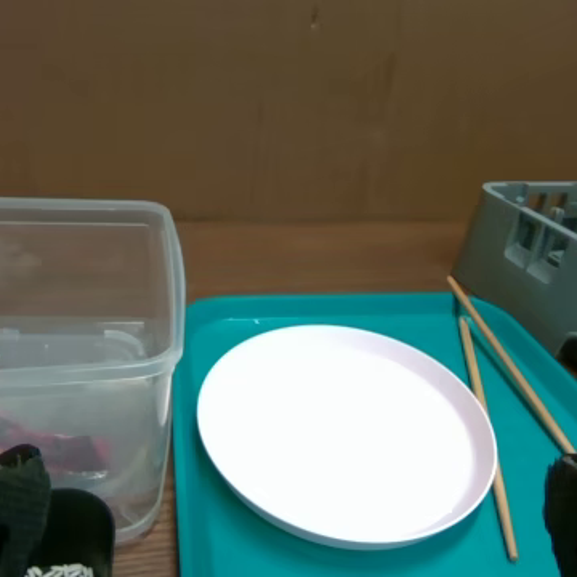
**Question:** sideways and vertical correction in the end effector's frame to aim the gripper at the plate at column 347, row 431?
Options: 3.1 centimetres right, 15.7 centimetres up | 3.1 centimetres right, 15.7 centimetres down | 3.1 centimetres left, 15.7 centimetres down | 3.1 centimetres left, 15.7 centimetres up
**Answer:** 3.1 centimetres right, 15.7 centimetres down

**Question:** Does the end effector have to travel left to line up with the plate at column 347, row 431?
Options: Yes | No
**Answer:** No

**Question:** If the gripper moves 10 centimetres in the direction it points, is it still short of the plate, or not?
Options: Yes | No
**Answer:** Yes

